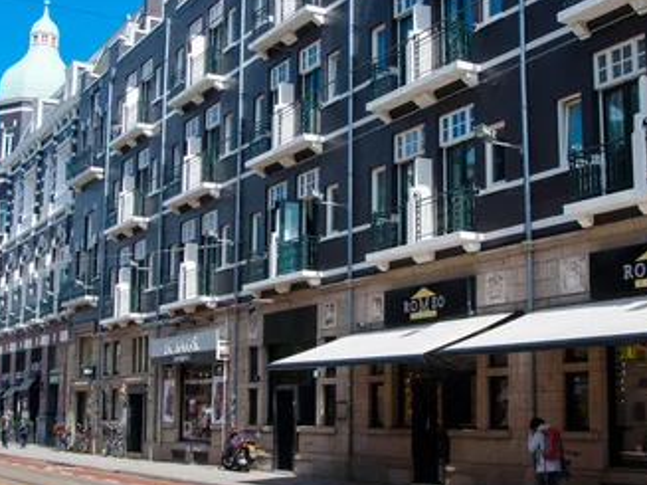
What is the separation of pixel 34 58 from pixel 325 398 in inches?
1938

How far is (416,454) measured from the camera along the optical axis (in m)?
22.8

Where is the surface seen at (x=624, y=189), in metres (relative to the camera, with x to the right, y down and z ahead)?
(5.44, -0.97, 17.46)

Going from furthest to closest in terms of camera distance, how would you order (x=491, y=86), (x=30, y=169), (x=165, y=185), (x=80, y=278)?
(x=30, y=169) > (x=80, y=278) > (x=165, y=185) > (x=491, y=86)

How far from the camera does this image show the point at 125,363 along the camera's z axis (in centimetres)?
4090

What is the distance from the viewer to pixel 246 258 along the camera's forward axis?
103ft

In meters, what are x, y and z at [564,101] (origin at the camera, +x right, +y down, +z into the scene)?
(4.84, -2.82, 19.46)

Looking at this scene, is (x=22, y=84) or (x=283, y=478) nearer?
(x=283, y=478)

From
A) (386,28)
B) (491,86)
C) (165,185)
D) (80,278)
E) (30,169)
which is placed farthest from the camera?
(30,169)

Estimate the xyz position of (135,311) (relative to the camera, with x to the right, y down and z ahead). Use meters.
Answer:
(-7.65, 2.83, 39.77)

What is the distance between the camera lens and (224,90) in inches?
1350

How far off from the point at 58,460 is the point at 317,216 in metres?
16.6

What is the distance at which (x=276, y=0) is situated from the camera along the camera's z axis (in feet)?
101

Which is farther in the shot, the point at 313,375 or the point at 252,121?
the point at 252,121

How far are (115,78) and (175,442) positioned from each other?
1807 centimetres

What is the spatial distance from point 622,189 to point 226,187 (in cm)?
1799

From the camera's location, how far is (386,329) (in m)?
23.6

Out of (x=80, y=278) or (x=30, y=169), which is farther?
(x=30, y=169)

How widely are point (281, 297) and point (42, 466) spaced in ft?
38.4

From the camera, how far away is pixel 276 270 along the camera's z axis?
28433mm

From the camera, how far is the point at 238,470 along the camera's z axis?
28919 millimetres

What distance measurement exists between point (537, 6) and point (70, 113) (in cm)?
3637

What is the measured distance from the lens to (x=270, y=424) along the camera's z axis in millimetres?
29183
